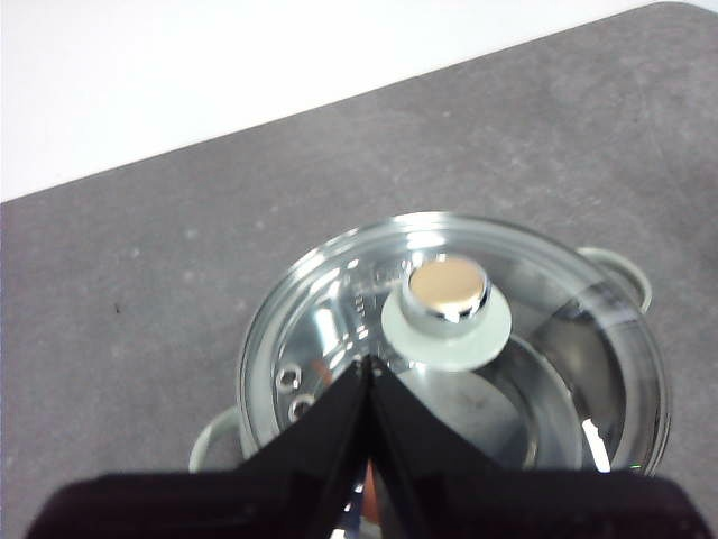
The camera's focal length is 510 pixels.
How far from the camera would you say the surface at (242, 377) is, in centimeters?

Roughly 30.6 cm.

So how far is the surface at (523, 457) from the surface at (419, 478), in centimeters?

Around 32.4 cm, point to point.

Tell which is farther away: the surface at (601, 219) or the surface at (402, 355).

Farther: the surface at (601, 219)

From the camera's point of view, is the surface at (523, 457) or the surface at (463, 98) farther away?

I think the surface at (463, 98).

Would you say the surface at (419, 478) or the surface at (410, 134) is farther from the camera?

Farther: the surface at (410, 134)

Please determine how far apart the surface at (410, 134) and the surface at (402, 355) are. [centimeters]

I'd say 48.5 cm.

I want to know how far the surface at (242, 377) is from the surface at (463, 98). [centimeters]

They're about 58.4 cm apart.

